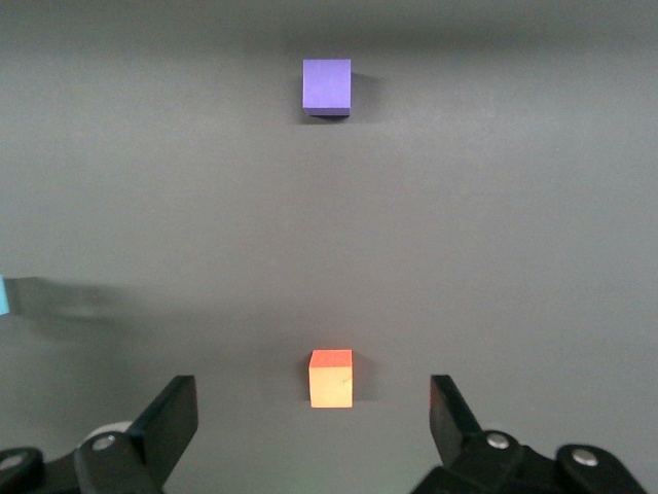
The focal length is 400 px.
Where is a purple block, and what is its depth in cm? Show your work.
Pixel: (327, 77)
Edges: (326, 60), (326, 115)
Size in the image = 115 - 60 = 55 px
Physical size ~ 7.0 cm
Distance from the camera = focal length * physical size / size in the image = 400 * 7.0 / 55 = 50.9 cm
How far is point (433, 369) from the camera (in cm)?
62.6
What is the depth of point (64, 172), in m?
0.603
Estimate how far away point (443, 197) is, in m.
0.582
